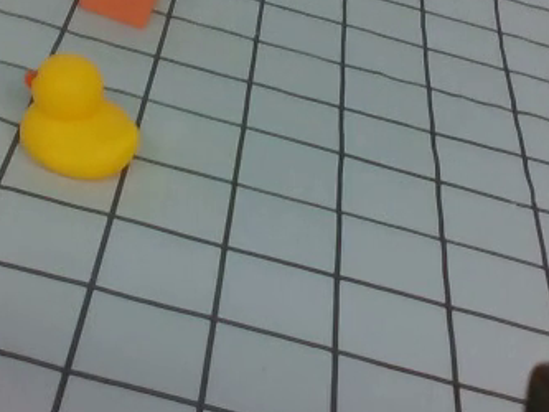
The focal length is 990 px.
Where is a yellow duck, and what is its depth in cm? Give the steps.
Position in the image: (75, 122)
Edges: (36, 73), (107, 177)
Apparent size = √((107 - 36)² + (177 - 73)²) = 126 px
Actual size ≈ 5.1 cm
Distance from the camera = focal length × actual size / apparent size = 990 × 5.1 / 126 = 40.1 cm
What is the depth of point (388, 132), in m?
0.491
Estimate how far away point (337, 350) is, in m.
0.380
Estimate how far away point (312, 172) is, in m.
0.454
